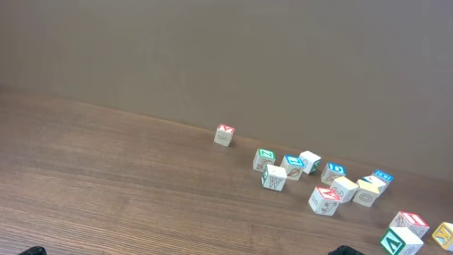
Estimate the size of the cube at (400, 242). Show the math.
Physical size ≈ 4.2 cm
Endpoints: (390, 254), (410, 231)
Apparent size = √((410 - 390)² + (254 - 231)²) = 30 px
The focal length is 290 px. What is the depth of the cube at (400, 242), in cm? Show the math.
Depth = focal length × physical size / apparent size = 290 × 4.2 / 30 = 40.6 cm
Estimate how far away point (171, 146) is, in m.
0.527
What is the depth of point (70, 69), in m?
0.593
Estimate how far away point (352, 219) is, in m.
0.441
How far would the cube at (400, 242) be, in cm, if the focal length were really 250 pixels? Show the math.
Depth = focal length × physical size / apparent size = 250 × 4.2 / 30 = 35.0 cm
